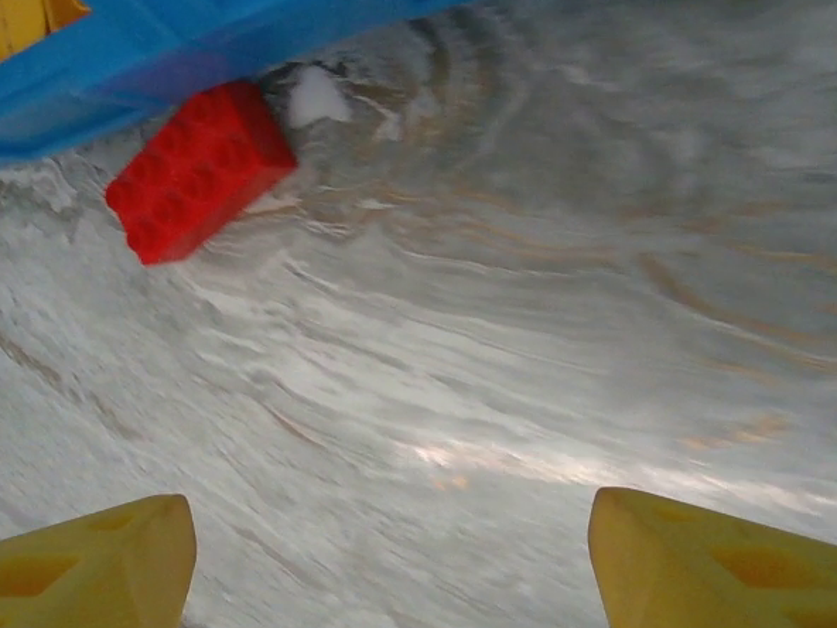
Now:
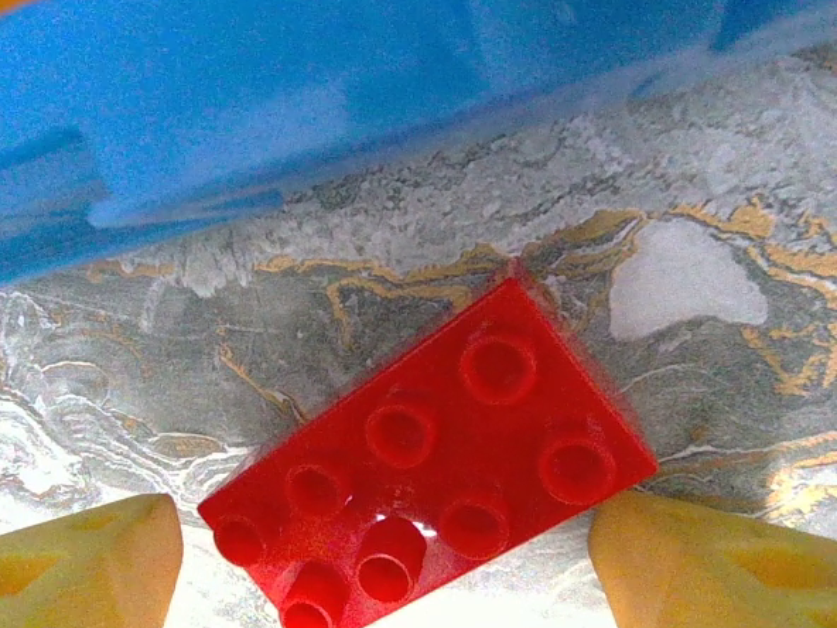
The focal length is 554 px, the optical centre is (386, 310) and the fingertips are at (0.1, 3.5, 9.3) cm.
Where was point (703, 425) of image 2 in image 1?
[325, 174]
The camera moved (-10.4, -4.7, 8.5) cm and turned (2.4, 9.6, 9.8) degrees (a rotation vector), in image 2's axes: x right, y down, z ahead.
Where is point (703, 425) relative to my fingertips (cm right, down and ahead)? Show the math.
Match in image 1: (325, 174)
Lens distortion: small
With the camera's turn undone = (325, 174) rotated by (-2.4, -9.6, -9.8) degrees = (209, 215)
Parallax in x = 209 - 703 = -494 px
Pixels from centre = 209 - 386 = -177 px
Depth = (focal length × move right - pixels from centre × move ahead) / parallax = (554 × (-10.4) - (-177) × 8.5) / (-494) = (-5761.6 - (-1504.5)) / (-494) = -4257.1 / (-494) = 8.6 cm
Right of the camera = (x - centre x) × depth / focal length = (703 - 386) × 8.6 / 554 = 4.9 cm
Down from the camera = (y - centre y) × depth / focal length = (425 - 310) × 8.6 / 554 = 1.8 cm
From the fingertips = (right, down, depth) - fingertips = (4.9, 1.8, 8.6) - (0.1, 3.5, 9.3) = (4.8, -1.7, -0.7) cm
Between the fingers? maybe
